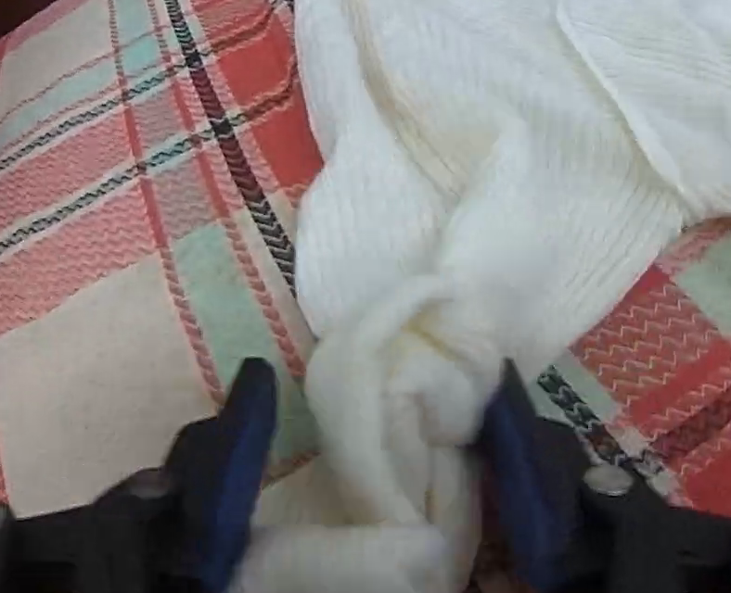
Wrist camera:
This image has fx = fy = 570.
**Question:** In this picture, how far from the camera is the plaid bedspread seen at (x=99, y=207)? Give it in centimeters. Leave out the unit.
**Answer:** 18.5

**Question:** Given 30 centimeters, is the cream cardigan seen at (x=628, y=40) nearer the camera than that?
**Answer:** yes

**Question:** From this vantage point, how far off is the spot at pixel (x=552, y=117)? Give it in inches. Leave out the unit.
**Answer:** 5.7

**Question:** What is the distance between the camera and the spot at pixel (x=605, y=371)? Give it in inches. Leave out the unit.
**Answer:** 4.8

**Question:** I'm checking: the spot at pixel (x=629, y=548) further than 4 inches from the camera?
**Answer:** no

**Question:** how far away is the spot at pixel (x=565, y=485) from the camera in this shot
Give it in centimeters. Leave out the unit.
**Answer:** 8.2

